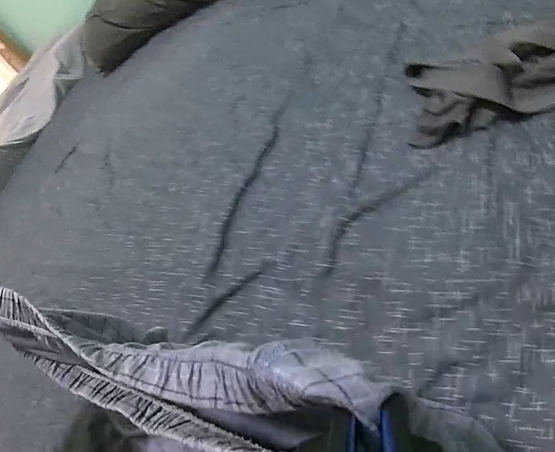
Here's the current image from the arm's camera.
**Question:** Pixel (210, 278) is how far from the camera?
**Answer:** about 30.3 cm

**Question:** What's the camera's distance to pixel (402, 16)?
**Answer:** about 41.6 cm

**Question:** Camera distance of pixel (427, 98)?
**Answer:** about 30.1 cm

